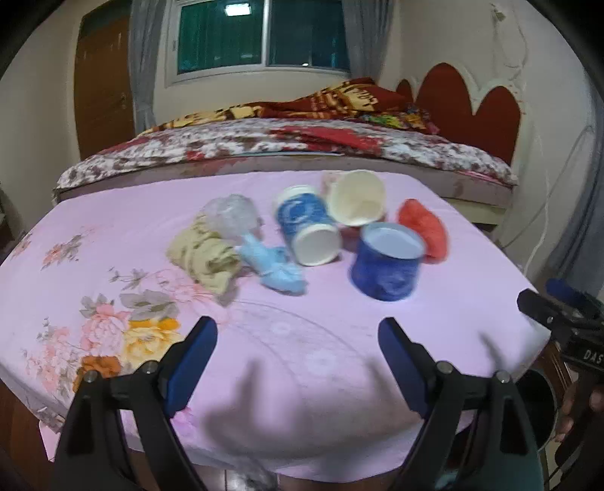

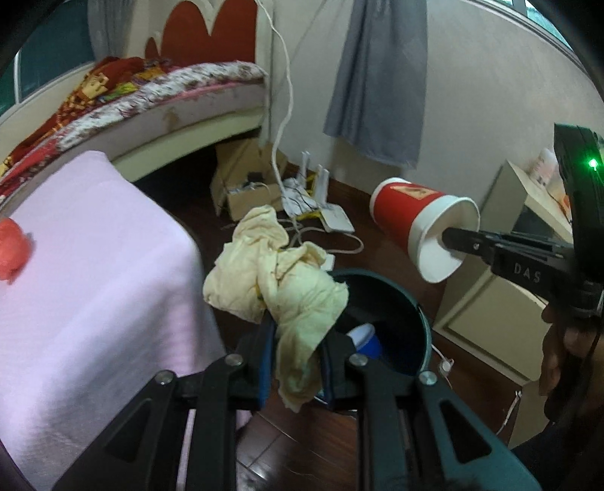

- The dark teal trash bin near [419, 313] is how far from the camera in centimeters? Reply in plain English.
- The camera sees the dark teal trash bin near [419, 313] at a depth of 33.6 centimeters.
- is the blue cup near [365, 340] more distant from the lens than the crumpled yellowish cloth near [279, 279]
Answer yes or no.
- Yes
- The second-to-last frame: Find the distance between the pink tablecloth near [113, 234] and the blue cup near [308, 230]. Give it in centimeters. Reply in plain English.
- The distance separating the pink tablecloth near [113, 234] and the blue cup near [308, 230] is roughly 33.9 centimeters.
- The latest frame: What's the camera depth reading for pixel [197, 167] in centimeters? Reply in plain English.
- From the lens, pixel [197, 167] is about 113.1 centimeters away.
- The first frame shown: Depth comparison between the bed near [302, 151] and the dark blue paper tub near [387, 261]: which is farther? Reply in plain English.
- Checking the bed near [302, 151] against the dark blue paper tub near [387, 261], the farther from the camera turns out to be the bed.
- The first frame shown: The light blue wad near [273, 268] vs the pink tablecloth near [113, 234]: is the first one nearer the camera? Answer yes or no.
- Yes
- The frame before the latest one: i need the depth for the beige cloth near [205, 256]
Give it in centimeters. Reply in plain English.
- The beige cloth near [205, 256] has a depth from the camera of 21.0 centimeters.
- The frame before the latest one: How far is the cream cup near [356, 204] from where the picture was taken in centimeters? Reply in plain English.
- From where the picture was taken, the cream cup near [356, 204] is about 25.4 centimeters away.
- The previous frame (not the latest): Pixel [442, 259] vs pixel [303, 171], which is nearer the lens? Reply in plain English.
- Depth-wise, of pixel [442, 259] and pixel [303, 171], the nearer is pixel [442, 259].
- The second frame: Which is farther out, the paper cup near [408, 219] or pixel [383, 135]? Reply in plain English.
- For the paper cup near [408, 219] versus pixel [383, 135], the deeper object is pixel [383, 135].
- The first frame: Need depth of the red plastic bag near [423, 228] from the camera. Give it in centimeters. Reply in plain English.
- The depth of the red plastic bag near [423, 228] is 25.6 centimeters.
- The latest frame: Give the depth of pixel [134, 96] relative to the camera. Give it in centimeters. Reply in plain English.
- The camera sees pixel [134, 96] at a depth of 43.1 centimeters.
